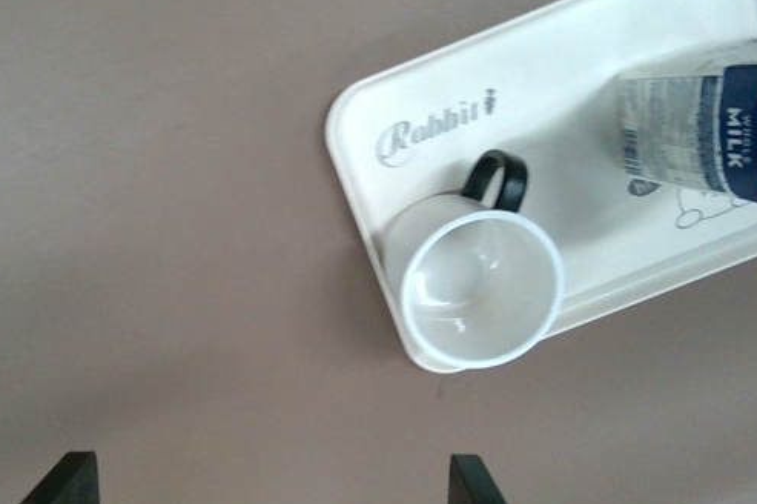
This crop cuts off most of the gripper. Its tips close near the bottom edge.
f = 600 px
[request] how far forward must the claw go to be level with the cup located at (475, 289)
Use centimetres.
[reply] ~27.3 centimetres
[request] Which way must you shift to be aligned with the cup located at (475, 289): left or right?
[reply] right
